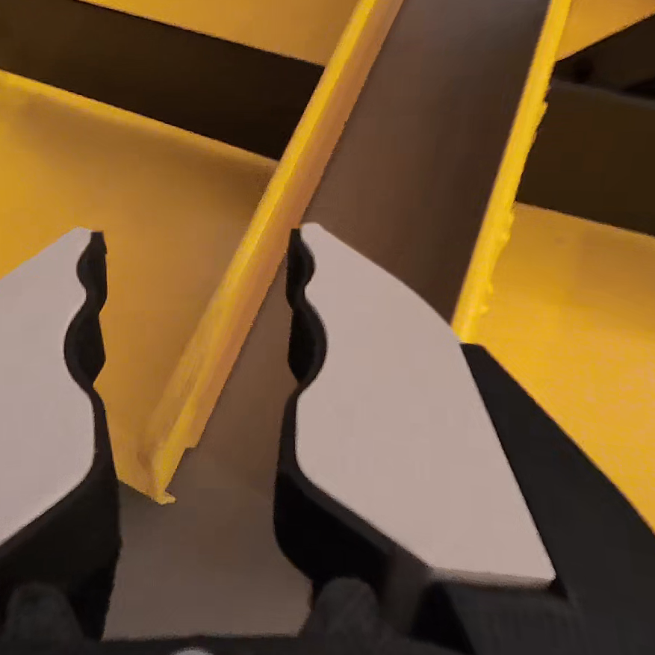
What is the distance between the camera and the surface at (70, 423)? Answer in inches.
3.0 inches.

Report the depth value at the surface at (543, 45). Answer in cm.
17.4 centimeters.

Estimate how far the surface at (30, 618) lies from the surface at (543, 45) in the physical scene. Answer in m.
0.180 meters.

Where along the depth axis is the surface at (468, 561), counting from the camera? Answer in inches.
2.8 inches.

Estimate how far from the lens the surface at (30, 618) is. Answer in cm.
5.6 centimeters.

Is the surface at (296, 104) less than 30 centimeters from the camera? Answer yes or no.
Yes.

